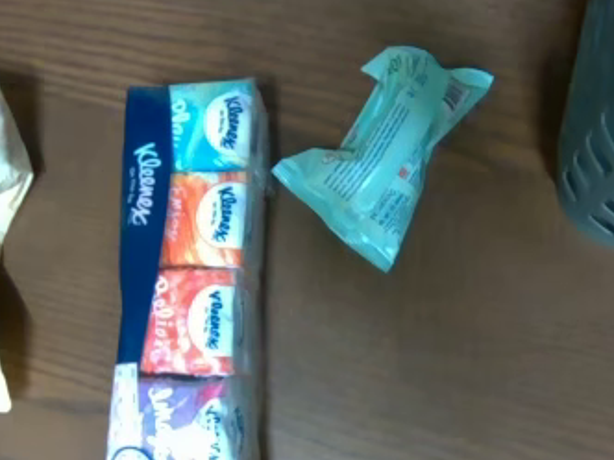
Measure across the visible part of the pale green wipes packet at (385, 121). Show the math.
True size ≈ 10.9 cm
Endpoints: (328, 224), (424, 51)
Apparent size = √((424 − 328)² + (224 − 51)²) = 198 px
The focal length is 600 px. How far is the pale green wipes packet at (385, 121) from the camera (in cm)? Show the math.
Depth = focal length × true size / apparent size = 600 × 10.9 / 198 = 33.0 cm
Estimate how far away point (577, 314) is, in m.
0.343
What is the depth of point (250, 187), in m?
0.323
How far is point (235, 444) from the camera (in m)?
0.299
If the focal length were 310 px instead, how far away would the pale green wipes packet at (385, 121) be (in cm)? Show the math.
Depth = focal length × true size / apparent size = 310 × 10.9 / 198 = 17.1 cm
